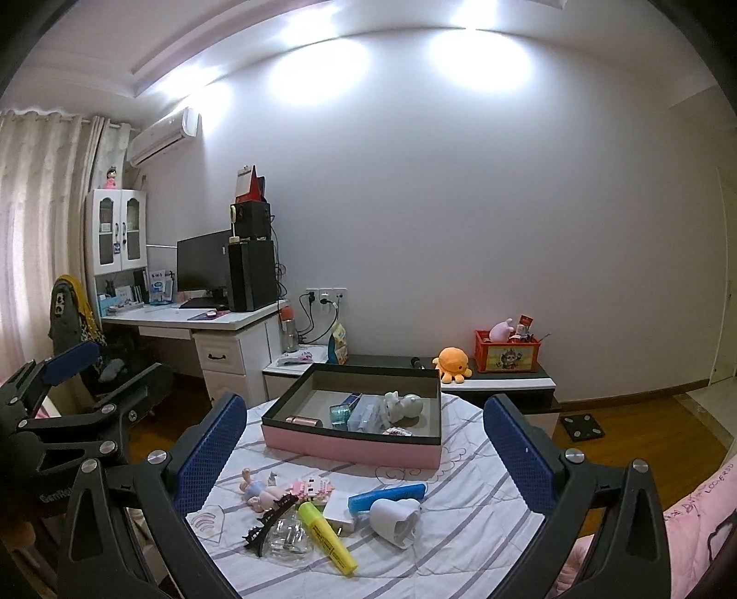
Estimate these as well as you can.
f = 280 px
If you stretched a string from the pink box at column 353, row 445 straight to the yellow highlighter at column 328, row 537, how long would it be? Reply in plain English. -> Measured in 3D, the distance from the pink box at column 353, row 445 to the yellow highlighter at column 328, row 537 is 6.1 in.
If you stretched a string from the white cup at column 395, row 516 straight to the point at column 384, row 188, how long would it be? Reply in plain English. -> Measured in 3D, the distance from the white cup at column 395, row 516 to the point at column 384, row 188 is 57.7 in.
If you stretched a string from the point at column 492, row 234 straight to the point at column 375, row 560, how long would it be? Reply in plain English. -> Measured in 3D, the distance from the point at column 492, row 234 to the point at column 375, row 560 is 58.1 in.
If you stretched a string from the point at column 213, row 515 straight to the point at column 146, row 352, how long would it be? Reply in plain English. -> Measured in 3D, the distance from the point at column 213, row 515 to the point at column 146, row 352 is 77.6 in.
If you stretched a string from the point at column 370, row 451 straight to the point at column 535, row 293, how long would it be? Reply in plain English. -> Measured in 3D, the distance from the point at column 370, row 451 to the point at column 535, row 293 is 55.0 in.
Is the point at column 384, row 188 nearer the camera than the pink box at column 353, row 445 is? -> No
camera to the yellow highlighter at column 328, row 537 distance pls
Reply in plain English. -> From the lens, the yellow highlighter at column 328, row 537 is about 9.0 in away.
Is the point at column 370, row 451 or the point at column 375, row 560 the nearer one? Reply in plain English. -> Measured from the camera, the closer of the point at column 370, row 451 and the point at column 375, row 560 is the point at column 375, row 560.
